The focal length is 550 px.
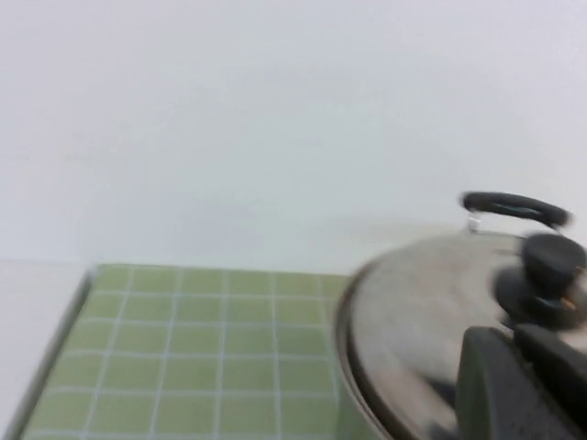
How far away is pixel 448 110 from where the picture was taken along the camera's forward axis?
513 mm

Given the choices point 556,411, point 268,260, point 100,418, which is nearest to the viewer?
point 556,411

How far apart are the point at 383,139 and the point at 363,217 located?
9.1cm

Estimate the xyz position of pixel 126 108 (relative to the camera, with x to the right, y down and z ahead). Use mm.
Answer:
(-150, -109, 510)

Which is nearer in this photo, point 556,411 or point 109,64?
point 556,411

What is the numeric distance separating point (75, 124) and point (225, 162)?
5.56 inches

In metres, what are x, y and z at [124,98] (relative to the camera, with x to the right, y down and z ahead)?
(-0.150, -0.117, 0.504)

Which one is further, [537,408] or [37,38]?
[37,38]

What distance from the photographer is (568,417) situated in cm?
8.0

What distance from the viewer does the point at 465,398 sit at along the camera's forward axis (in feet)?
0.36

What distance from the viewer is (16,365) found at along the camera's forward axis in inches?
19.17

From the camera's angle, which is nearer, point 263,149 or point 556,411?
point 556,411

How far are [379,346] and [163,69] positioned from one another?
31.1cm

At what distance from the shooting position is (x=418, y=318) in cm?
35.1

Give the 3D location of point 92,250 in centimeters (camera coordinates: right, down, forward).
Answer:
(-21.4, 2.5, 60.2)

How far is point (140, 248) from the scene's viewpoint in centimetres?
60.2

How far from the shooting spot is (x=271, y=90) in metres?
0.50

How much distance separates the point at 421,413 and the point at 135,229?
387mm

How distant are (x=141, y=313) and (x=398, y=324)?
0.30 m

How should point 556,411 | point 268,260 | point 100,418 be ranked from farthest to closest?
point 268,260 > point 100,418 > point 556,411

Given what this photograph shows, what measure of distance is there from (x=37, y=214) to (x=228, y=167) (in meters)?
0.21

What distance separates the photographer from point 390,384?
1.019 feet

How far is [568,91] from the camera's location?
19.77 inches
